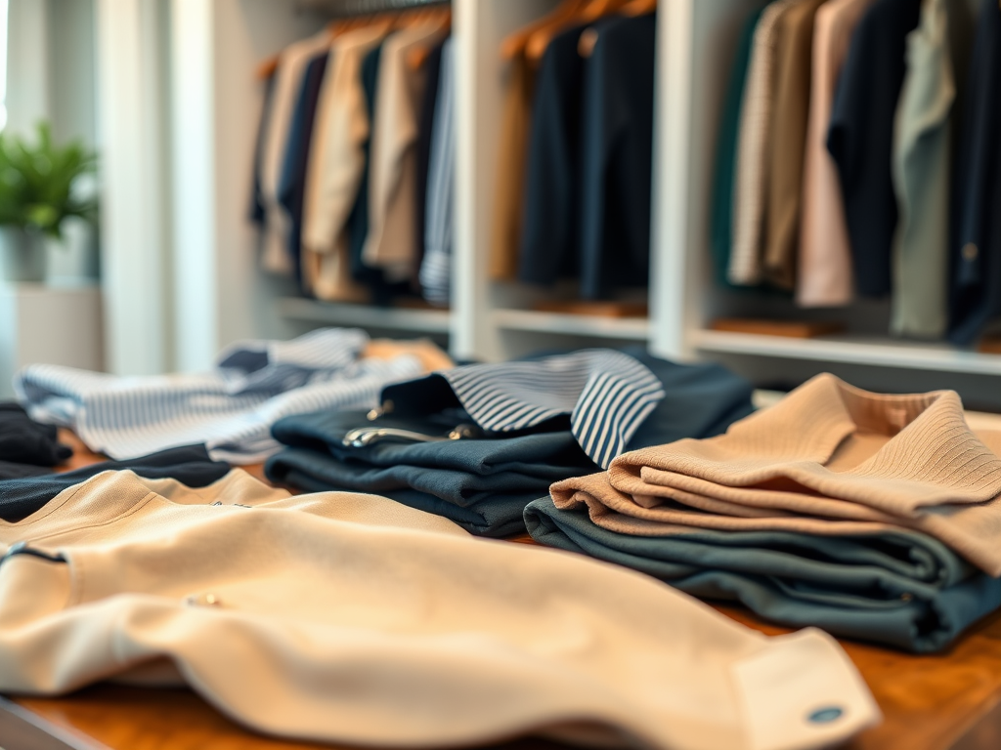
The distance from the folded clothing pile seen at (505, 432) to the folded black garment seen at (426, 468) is 3 inches.
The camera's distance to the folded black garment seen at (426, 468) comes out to 44 inches.
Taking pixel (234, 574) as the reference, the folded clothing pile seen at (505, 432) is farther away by 8 inches.
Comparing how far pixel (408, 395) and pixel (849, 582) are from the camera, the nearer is pixel (849, 582).
